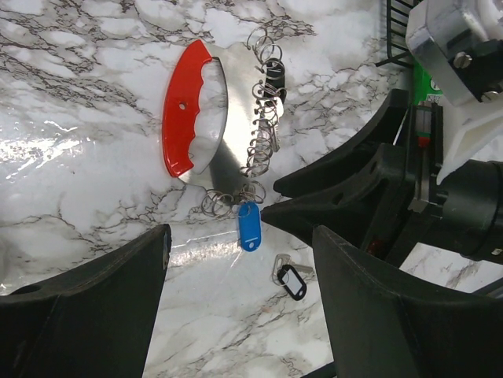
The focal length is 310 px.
- Where does the black-tagged key seen at (x=291, y=279) sit laterally compared with the fingertips?
1: left: 0.047 meters
2: right: 0.047 meters
- 2
- In the approach direction, what's the distance between the fingertips and the black-tagged key seen at (x=291, y=279)?
1: 0.056 meters
2: 0.016 meters
3: 0.009 meters
4: 0.030 meters
- 1
